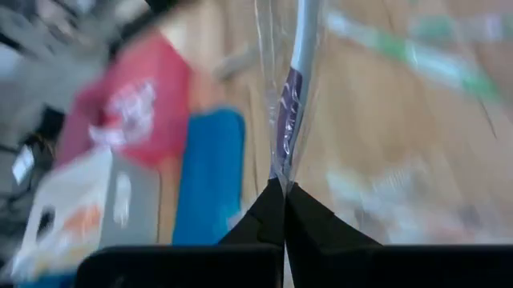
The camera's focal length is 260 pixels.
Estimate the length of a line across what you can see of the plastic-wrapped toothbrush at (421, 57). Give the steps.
Actual span ≈ 19.0 cm
Opposite edges: (325, 18), (497, 89)
Apparent span = √((497 - 325)² + (89 - 18)²) = 186 px
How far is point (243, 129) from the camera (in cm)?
32.6
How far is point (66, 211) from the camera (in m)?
0.418
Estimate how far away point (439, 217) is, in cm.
19.2
